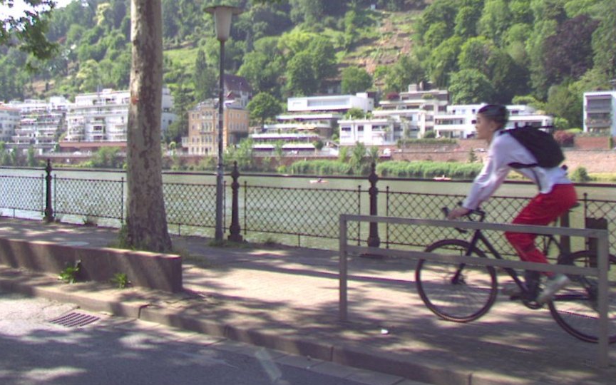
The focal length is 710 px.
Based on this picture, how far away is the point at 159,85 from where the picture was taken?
935cm

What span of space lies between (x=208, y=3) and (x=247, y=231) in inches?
144

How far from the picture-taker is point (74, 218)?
13734 mm

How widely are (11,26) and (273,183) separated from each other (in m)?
13.3

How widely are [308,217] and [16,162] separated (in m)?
7.53

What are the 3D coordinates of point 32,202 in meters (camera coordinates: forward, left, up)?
(14.61, 5.88, -0.23)

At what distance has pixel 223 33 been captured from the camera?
36.4ft

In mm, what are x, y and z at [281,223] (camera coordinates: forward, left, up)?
(11159, 423, -463)

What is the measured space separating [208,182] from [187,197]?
627 millimetres

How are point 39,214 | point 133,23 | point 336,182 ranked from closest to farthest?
point 133,23 < point 336,182 < point 39,214

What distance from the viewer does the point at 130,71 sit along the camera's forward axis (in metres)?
9.34

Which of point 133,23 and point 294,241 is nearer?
point 133,23

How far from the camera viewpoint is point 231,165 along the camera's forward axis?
38.0 feet

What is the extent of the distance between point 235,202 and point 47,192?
16.4ft

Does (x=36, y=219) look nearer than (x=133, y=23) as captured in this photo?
No

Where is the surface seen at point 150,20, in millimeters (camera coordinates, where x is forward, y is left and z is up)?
(9208, 2103, 2227)

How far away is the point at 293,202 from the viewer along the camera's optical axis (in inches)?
431

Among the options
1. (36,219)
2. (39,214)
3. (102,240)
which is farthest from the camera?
(39,214)

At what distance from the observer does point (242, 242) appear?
10428 mm

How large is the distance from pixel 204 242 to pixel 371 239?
2465mm

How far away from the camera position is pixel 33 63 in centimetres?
2017

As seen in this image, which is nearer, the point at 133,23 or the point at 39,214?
the point at 133,23

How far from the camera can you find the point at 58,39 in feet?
66.7
